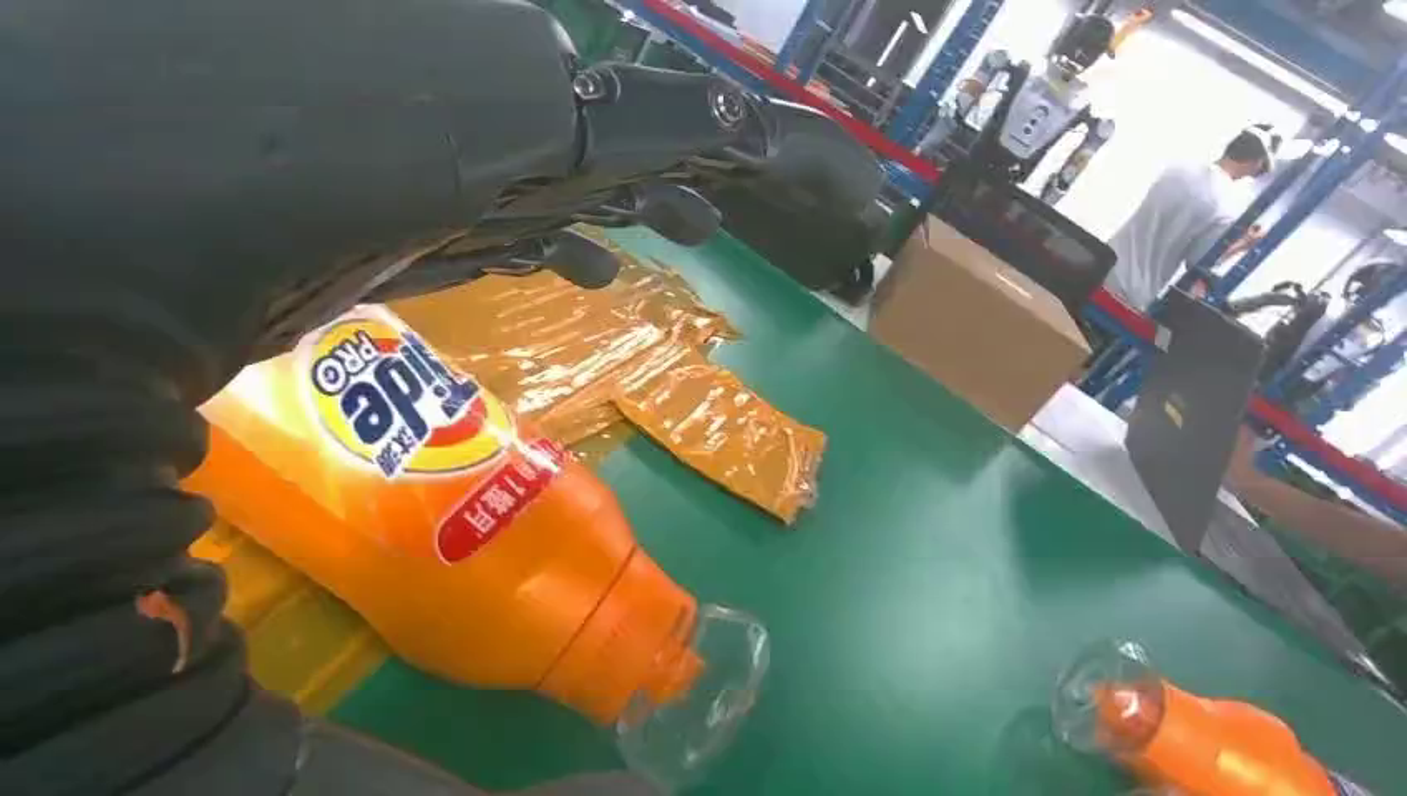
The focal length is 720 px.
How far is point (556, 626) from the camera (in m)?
0.202
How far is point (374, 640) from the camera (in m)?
0.231
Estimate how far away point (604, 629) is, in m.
0.207
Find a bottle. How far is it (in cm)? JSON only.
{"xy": [374, 468], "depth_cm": 20.1}
